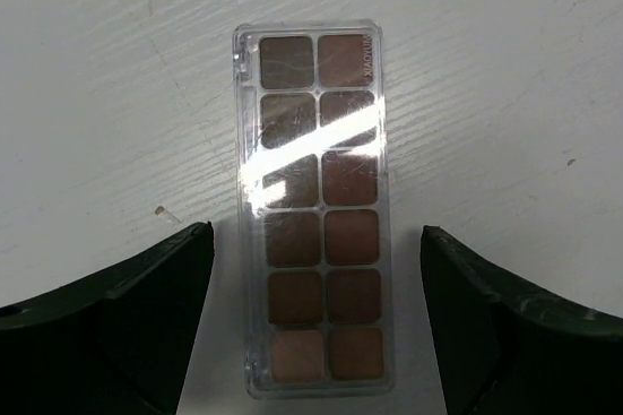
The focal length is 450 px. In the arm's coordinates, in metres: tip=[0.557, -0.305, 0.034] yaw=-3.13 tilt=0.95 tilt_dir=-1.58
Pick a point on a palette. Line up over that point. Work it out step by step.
Palette: at (310, 97)
Spot straight below the gripper: (315, 232)
Error right in the picture ≈ -0.002 m
Error up in the picture ≈ 0.048 m
Picture right, in the arm's axes = (cos(yaw), sin(yaw)) = (cos(-3.13), sin(-3.13)) = (-1.000, -0.012)
Picture up, in the arm's axes = (-sin(yaw), cos(yaw)) = (0.012, -1.000)
Move = error right × picture right + error up × picture up = -0.002 × (-1.000, -0.012) + 0.048 × (0.012, -1.000) = (0.003, -0.048) m
New position = tip + move = (0.557, -0.305) + (0.003, -0.048) = (0.560, -0.353) m
Length of the move = √(0.003² + (-0.048)²) = 0.048 m
Already lined up (within 0.02 m)? 0.048 ≥ 0.02, so no
